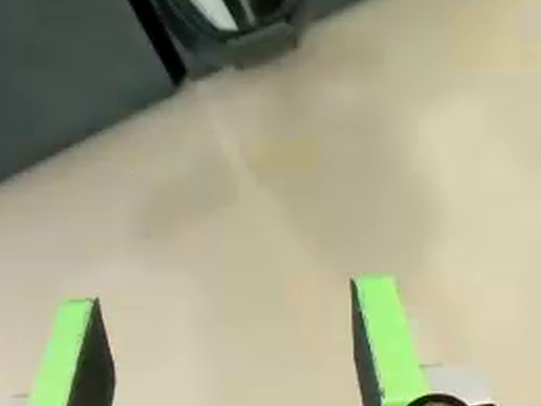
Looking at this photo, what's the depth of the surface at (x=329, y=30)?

About 41.8 cm from the camera.

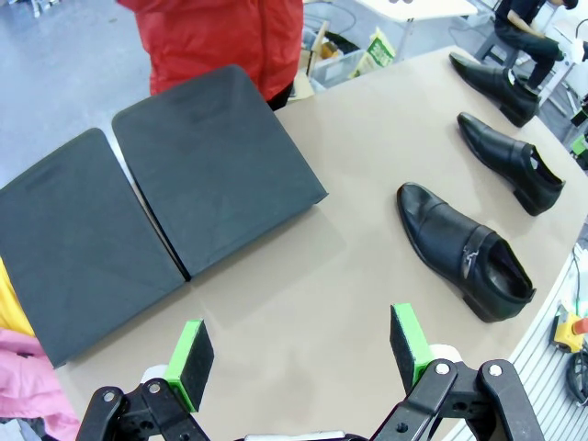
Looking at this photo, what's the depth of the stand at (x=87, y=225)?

About 36.0 cm from the camera.

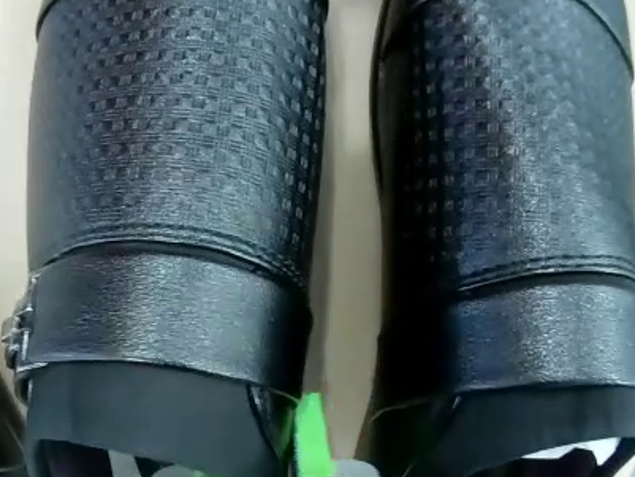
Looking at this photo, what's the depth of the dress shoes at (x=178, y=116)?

About 11.9 cm from the camera.

